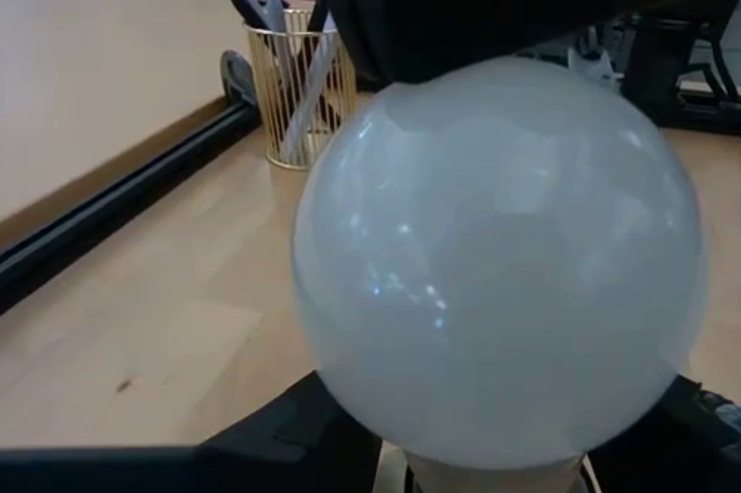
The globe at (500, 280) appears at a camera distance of 5.2 cm.
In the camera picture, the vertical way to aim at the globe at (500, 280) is up.
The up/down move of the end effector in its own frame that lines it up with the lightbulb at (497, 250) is 3.9 cm up.
